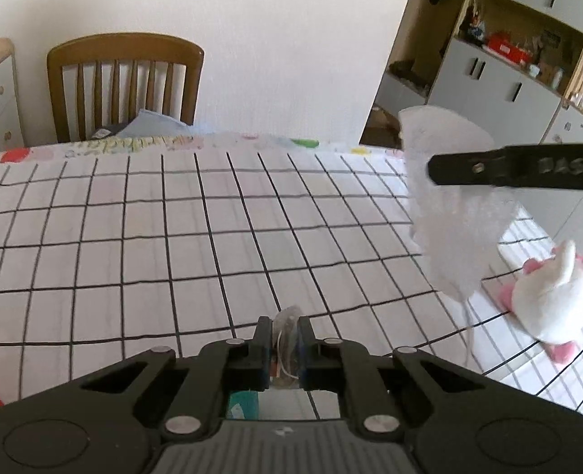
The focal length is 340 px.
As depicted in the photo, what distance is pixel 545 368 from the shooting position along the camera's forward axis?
25.4 centimetres

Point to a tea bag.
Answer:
[284,352]

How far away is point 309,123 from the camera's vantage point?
4.020ft

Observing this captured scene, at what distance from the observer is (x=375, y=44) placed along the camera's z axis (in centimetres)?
107.3

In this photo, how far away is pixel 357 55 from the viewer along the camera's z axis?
1085 millimetres

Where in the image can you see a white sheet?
[449, 214]

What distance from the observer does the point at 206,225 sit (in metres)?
0.293

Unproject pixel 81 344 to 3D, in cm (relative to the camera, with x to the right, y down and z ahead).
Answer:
(-13.9, 7.1, 18.5)

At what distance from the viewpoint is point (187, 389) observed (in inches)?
2.86

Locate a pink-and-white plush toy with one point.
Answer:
[551,300]

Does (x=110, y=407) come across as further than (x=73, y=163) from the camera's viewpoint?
No

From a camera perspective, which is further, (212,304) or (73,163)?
(73,163)

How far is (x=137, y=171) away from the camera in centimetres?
32.4

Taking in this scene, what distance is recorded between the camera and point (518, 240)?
41.6cm

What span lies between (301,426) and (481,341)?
0.900 feet

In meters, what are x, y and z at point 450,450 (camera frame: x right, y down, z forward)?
(0.029, 0.039, 0.048)

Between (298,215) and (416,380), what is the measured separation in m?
0.264

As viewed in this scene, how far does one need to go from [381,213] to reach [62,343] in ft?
1.093

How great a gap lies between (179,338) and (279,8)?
101.4cm

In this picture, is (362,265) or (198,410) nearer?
(198,410)
